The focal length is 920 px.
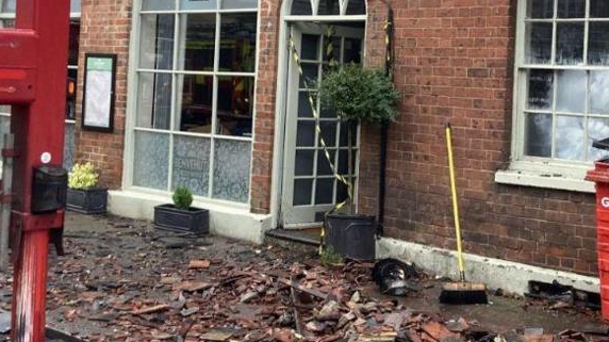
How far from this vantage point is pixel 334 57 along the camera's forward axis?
1106 cm

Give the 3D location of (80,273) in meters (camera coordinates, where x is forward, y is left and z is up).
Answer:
(8.92, 2.12, -0.97)

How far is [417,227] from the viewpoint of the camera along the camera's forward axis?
9.12 meters

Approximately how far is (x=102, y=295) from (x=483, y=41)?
163 inches

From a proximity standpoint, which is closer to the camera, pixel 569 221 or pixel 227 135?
pixel 569 221

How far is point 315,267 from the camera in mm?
9152

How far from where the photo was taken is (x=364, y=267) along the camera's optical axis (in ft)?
29.7

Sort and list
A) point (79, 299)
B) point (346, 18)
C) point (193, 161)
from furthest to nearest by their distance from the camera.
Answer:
1. point (193, 161)
2. point (346, 18)
3. point (79, 299)

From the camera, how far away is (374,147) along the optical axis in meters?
9.53

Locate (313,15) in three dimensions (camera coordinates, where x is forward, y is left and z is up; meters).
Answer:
(10.32, -0.10, 1.76)

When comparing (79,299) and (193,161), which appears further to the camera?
(193,161)

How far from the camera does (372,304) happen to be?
7623 millimetres

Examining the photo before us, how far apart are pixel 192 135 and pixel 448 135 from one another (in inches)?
165

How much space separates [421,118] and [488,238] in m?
1.37

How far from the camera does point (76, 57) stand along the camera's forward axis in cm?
1355

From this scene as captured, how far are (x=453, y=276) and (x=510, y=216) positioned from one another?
843 mm

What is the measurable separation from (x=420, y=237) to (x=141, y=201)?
14.5 ft

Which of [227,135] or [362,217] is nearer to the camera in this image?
[362,217]

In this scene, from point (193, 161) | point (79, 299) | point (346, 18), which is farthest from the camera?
point (193, 161)

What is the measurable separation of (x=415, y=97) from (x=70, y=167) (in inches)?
245

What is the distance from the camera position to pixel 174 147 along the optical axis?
12066 mm

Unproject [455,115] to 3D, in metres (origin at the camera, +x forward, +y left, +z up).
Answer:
(8.79, -1.45, 0.53)

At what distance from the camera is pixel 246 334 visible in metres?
7.01
